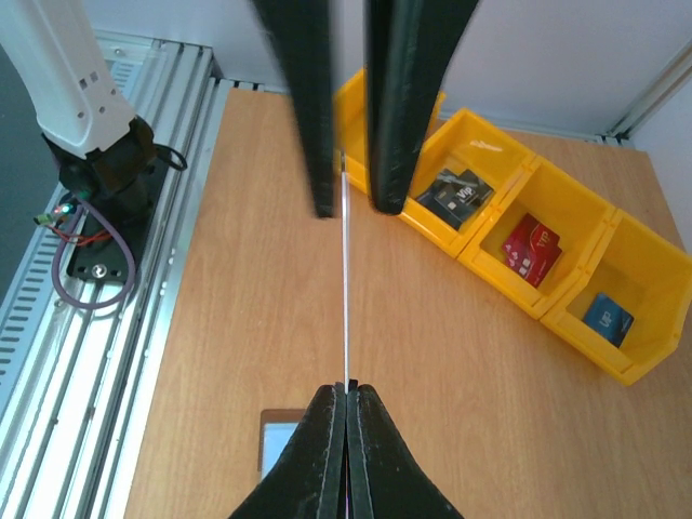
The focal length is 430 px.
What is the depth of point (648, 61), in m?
0.65
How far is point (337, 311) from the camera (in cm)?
49.7
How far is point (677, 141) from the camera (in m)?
0.66
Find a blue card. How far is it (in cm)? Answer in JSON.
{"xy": [607, 318], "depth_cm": 54.1}
